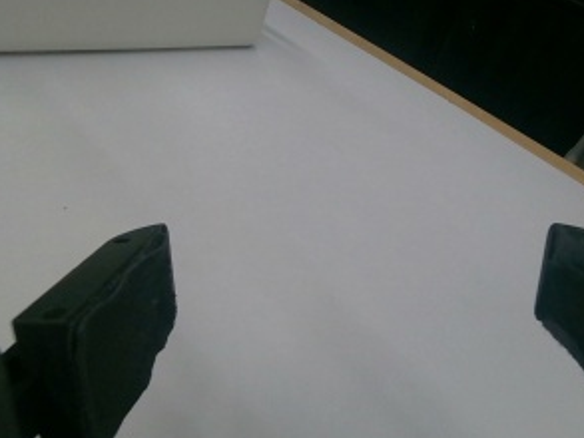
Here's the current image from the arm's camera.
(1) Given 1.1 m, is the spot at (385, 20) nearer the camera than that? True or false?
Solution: false
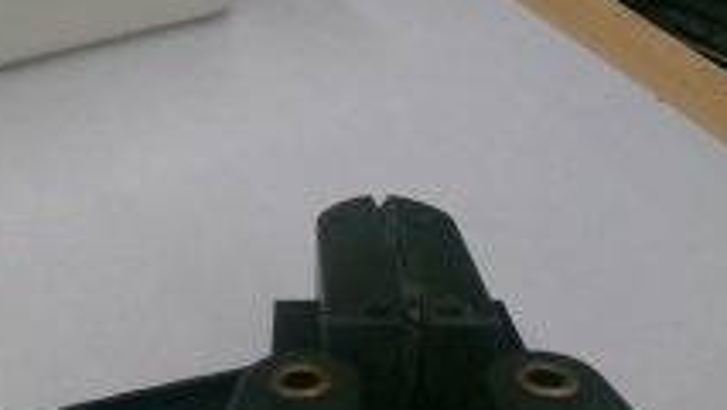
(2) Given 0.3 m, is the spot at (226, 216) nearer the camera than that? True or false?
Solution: true
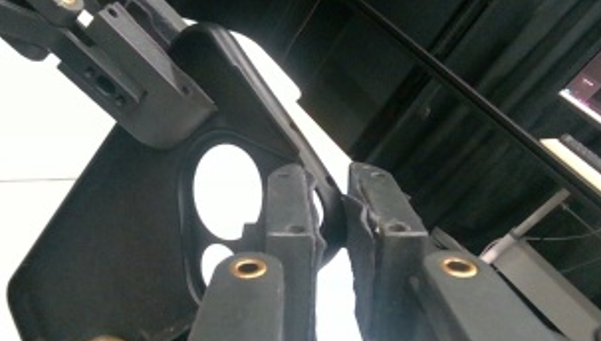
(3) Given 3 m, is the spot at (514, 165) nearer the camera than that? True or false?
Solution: true
